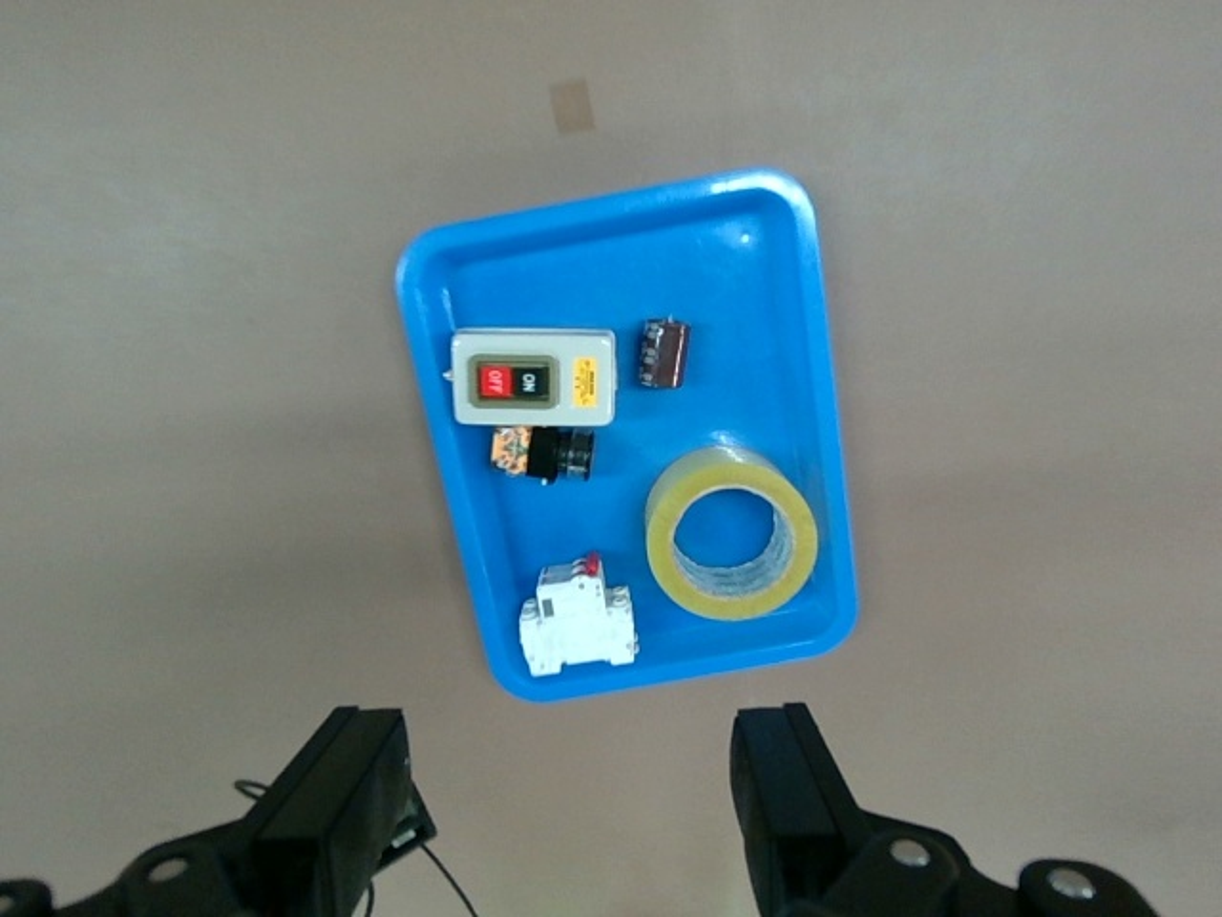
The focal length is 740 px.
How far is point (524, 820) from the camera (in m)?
0.593
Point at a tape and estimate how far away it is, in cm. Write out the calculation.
Pixel: (749, 591)
Edges: (663, 472), (790, 599)
Size in pixels = √((790 - 663)² + (599 - 472)²) = 180 px
True size ≈ 12.0 cm
Distance = focal length × true size / size in pixels = 740 × 12.0 / 180 = 49.3 cm
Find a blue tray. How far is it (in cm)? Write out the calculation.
Pixel: (715, 253)
Edges: (596, 199), (682, 676)
Size in pixels = √((682 - 596)² + (676 - 199)²) = 485 px
True size ≈ 32.8 cm
Distance = focal length × true size / size in pixels = 740 × 32.8 / 485 = 50.0 cm
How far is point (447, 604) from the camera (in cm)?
54.4
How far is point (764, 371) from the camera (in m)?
0.504
